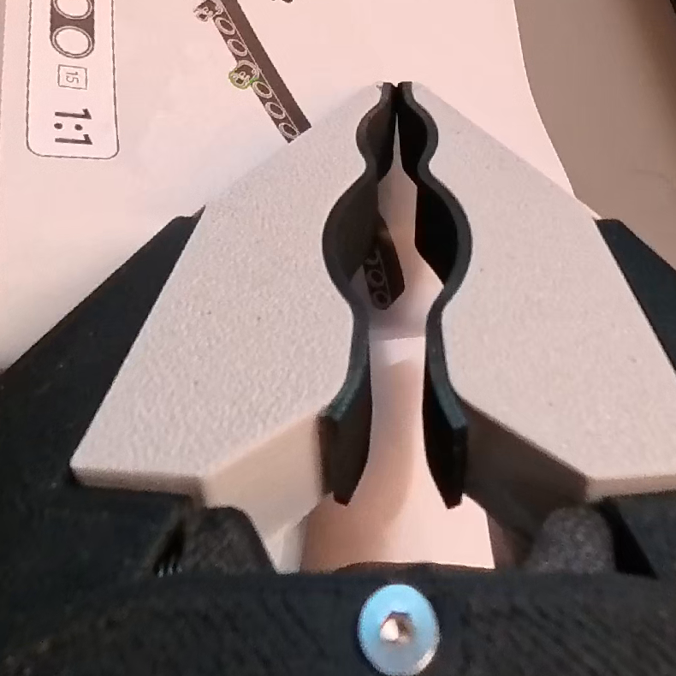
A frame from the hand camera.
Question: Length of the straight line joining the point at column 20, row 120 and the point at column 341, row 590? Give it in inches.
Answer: 3.9 inches

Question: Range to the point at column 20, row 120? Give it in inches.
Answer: 4.6 inches

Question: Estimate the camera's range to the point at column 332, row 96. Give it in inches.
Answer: 5.8 inches

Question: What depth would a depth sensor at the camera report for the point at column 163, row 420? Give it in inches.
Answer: 2.9 inches

